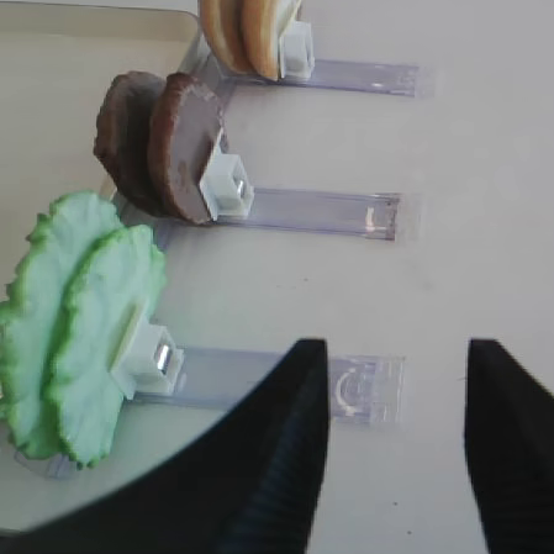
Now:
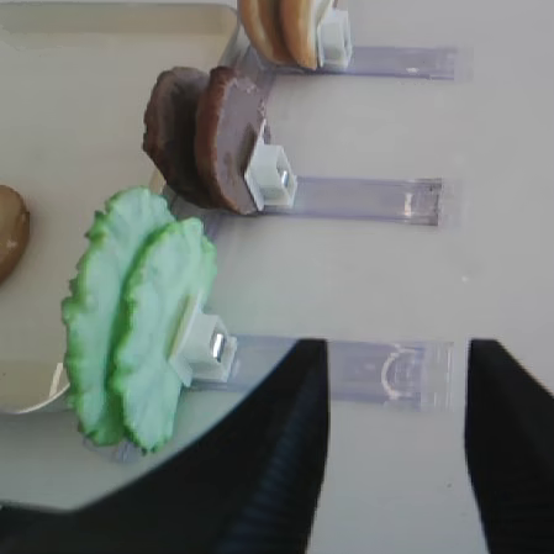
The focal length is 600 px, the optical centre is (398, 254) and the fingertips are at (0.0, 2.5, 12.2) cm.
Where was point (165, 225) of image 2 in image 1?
[113, 231]
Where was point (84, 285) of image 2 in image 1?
[22, 289]
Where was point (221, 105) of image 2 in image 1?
[177, 111]
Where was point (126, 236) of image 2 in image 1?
[70, 240]
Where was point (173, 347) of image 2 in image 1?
[115, 357]
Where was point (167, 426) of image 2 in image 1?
[106, 440]
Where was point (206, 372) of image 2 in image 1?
[150, 384]
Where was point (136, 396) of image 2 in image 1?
[73, 407]
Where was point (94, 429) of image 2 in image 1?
[26, 441]
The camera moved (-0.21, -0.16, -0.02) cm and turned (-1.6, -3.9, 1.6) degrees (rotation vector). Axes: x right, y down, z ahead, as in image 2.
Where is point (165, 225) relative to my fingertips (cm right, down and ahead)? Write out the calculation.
Match in image 1: (113, 231)
Lens distortion: small
With the camera's turn undone = (113, 231) rotated by (1.6, 3.9, -1.6) degrees = (160, 222)
Disparity in x = 160 − 165 = -5 px, too small to triangulate
Depth ≈ 30.2 cm
Right of the camera = (x − centre x) × depth / focal length = (165 − 398) × 30.2 / 600 = -11.7 cm
Down from the camera = (y − centre y) × depth / focal length = (225 − 254) × 30.2 / 600 = -1.5 cm
Offset = (right, down, depth) − fingertips = (-11.7, -1.5, 30.2) − (0.0, 2.5, 12.2) = (-11.7, -4.0, 18.0) cm
Would the fingertips close on that exact spot? no
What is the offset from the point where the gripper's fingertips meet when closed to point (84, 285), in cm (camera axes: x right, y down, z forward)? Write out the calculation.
Match in image 1: (22, 289)
Lens distortion: small
With the camera's turn undone = (22, 289) rotated by (1.6, 3.9, -1.6) degrees = (78, 281)
Disparity in x = 78 − 84 = -6 px, too small to triangulate
Depth ≈ 23.7 cm
Right of the camera = (x − centre x) × depth / focal length = (84 − 398) × 23.7 / 600 = -12.4 cm
Down from the camera = (y − centre y) × depth / focal length = (285 − 254) × 23.7 / 600 = 1.2 cm
Offset = (right, down, depth) − fingertips = (-12.4, 1.2, 23.7) − (0.0, 2.5, 12.2) = (-12.4, -1.3, 11.5) cm
Would the fingertips close on that exact spot? no
